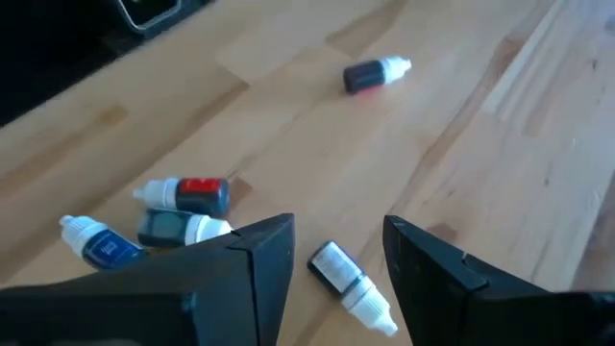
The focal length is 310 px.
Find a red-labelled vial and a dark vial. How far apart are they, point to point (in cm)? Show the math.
Red-labelled vial: at (188, 193), depth ≈ 15.8 cm
Dark vial: at (374, 74), depth ≈ 20.9 cm
Difference across the image ≈ 13.0 cm
Depth difference = 20.9 - 15.8 = 5.1 cm
Straight-line distance = √(difference across the image² + depth difference²) = √(13.0² + 5.1²) = 14.0 cm
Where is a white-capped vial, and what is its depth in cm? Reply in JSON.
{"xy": [350, 280], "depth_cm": 14.0}
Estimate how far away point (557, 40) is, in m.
0.253
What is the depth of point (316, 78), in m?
0.225
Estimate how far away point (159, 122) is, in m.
0.202
